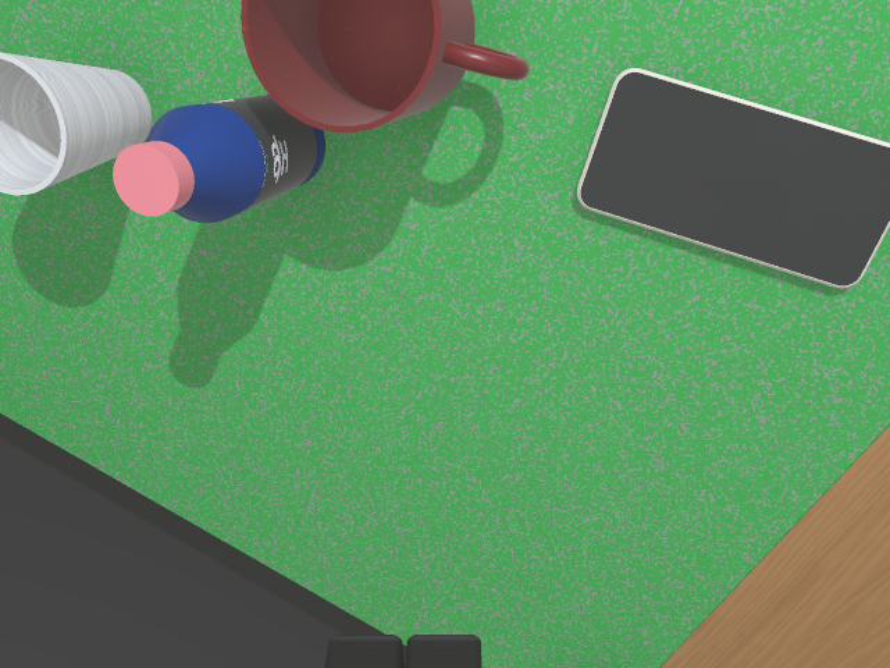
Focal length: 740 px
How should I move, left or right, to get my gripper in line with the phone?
right
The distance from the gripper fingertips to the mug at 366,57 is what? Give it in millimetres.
363
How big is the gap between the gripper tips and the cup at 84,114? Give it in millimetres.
360
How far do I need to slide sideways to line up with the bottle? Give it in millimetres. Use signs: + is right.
-97
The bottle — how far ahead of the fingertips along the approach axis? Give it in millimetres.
250
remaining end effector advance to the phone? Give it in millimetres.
306
